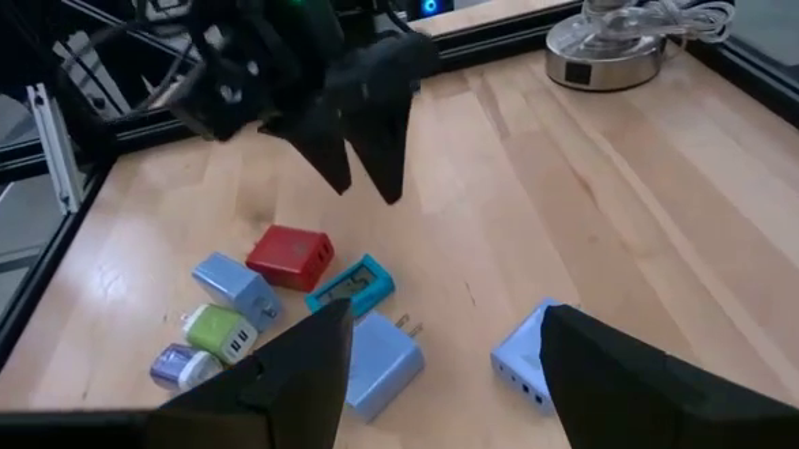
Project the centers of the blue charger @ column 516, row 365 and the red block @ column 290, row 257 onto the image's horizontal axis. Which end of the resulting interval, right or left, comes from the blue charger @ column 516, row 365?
Right.
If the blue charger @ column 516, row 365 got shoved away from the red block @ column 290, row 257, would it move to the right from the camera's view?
Yes.
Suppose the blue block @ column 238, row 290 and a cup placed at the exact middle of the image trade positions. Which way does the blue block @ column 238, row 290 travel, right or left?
Right.
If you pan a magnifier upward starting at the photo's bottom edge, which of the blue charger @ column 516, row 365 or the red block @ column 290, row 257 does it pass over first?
The blue charger.
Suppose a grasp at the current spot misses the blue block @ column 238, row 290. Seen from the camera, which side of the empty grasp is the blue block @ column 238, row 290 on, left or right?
Left.
